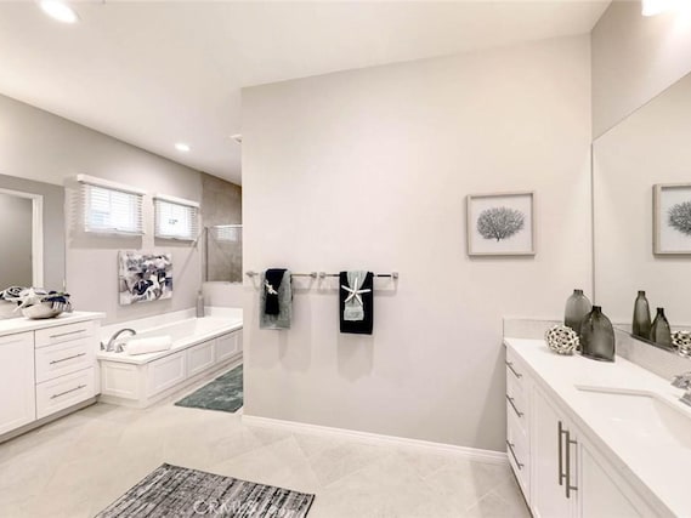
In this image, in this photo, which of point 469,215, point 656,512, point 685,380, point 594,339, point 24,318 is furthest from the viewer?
point 24,318

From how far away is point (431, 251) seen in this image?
196cm

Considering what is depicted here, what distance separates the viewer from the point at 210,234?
4657mm

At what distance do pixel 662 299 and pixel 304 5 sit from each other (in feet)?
7.62

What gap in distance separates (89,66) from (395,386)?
10.3ft

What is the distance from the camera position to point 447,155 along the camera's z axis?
1.91 meters

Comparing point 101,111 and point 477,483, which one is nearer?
point 477,483

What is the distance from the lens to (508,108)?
1.81 m

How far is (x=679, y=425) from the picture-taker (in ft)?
3.07

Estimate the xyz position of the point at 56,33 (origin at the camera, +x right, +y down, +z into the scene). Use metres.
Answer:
(-1.74, -1.37, 1.85)

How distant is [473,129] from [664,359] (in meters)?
1.57

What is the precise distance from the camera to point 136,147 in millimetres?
3599

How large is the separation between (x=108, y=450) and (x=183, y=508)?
3.12 feet

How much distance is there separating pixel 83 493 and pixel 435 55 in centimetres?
342

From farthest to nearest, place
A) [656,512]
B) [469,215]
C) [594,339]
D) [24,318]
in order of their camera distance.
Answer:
[24,318] → [469,215] → [594,339] → [656,512]

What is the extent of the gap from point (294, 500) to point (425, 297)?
1.40 m

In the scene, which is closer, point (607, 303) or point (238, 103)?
point (607, 303)

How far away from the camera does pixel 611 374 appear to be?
4.09 ft

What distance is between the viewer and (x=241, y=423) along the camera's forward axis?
2381 millimetres

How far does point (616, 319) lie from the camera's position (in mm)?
1526

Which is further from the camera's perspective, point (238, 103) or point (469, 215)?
point (238, 103)

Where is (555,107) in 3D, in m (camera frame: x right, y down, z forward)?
(1.32, -0.95, 1.74)

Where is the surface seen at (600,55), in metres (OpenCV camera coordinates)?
(1.49, -1.19, 1.60)
